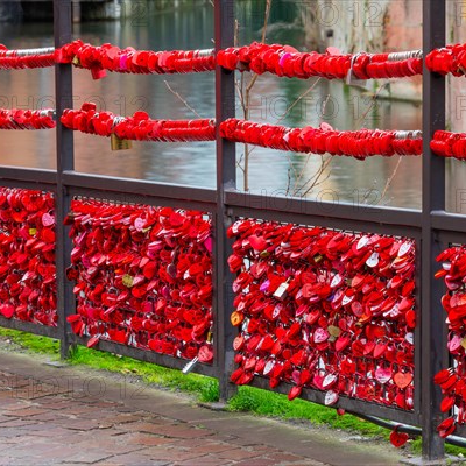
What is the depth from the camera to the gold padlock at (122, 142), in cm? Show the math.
Edges: (110, 142), (132, 142)
Physical span parallel to the image plane ≈ 10.7 cm
Span in the image = 132 - 110 = 22 px
Focal length ≈ 2530 px
Depth = focal length × physical span / span in the image = 2530 × 10.7 / 22 = 1230.5 cm
